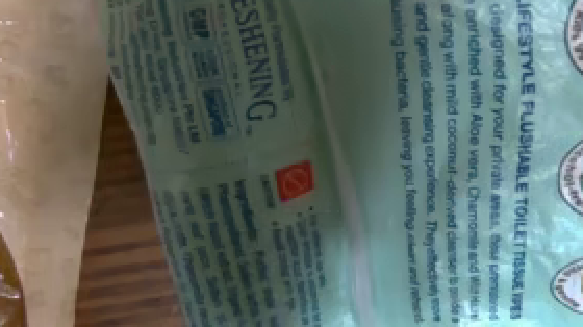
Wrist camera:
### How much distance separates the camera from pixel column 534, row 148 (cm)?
Around 8.7 centimeters.

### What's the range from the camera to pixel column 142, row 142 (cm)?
It's about 9.3 centimeters away.

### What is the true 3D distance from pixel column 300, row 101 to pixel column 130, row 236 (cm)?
Best guess: 5.3 centimeters.

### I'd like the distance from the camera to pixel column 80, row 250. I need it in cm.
About 12.3 centimeters from the camera.

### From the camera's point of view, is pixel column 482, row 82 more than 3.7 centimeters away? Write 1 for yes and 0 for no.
1

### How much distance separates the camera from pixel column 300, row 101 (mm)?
The camera is 89 millimeters from pixel column 300, row 101.

